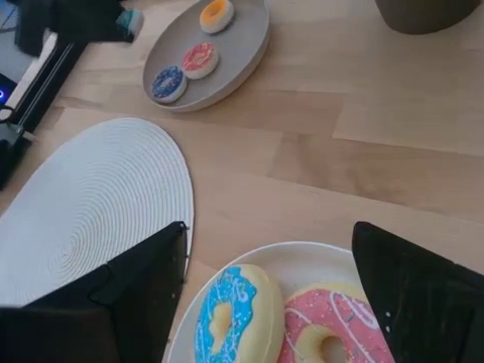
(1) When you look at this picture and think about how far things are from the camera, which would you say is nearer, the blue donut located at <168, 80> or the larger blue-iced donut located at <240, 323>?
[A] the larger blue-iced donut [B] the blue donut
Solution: [A]
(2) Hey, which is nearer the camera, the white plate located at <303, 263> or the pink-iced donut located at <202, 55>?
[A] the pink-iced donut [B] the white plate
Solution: [B]
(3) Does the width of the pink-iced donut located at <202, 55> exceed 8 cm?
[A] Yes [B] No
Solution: [B]
